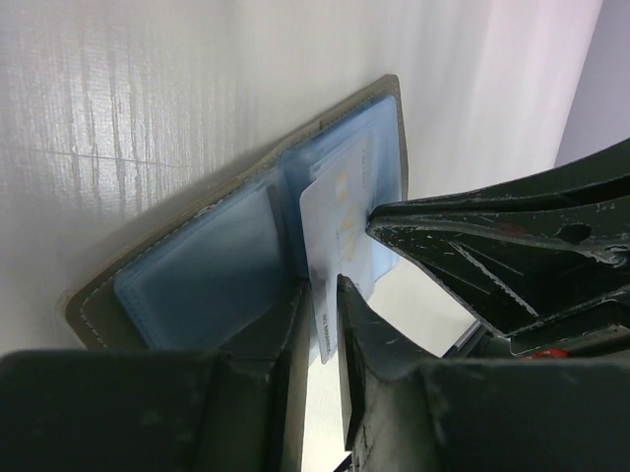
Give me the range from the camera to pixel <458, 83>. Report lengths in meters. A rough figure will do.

Its depth is about 0.24 meters.

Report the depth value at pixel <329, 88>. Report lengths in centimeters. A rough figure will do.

The depth is 15 centimeters.

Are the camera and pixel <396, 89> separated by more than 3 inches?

yep

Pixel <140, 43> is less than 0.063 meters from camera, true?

nope

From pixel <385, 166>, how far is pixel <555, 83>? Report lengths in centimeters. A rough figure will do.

Approximately 42 centimeters.

